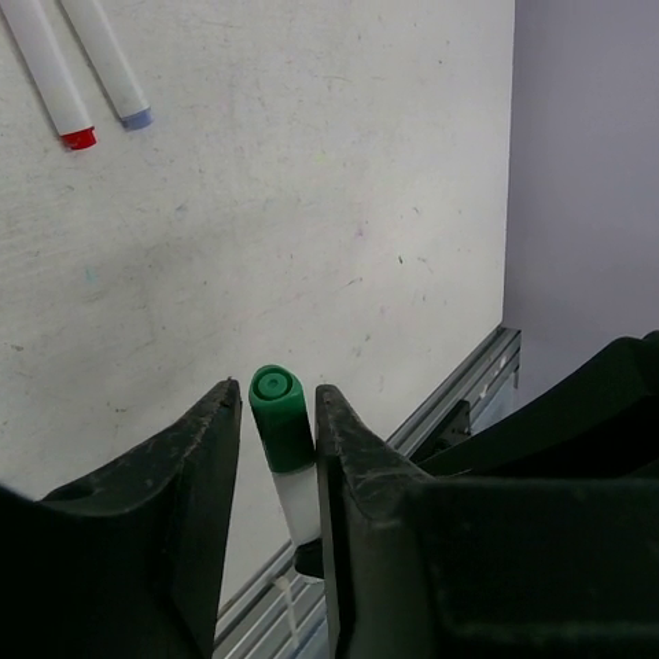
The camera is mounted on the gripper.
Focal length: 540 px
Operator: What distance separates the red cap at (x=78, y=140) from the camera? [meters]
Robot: 0.199m
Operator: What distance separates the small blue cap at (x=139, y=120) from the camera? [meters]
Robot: 0.218m
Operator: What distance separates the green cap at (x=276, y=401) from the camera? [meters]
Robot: 0.121m
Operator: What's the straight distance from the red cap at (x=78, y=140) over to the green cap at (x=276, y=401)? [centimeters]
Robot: 14.0cm
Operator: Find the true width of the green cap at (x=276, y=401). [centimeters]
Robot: 1.1cm
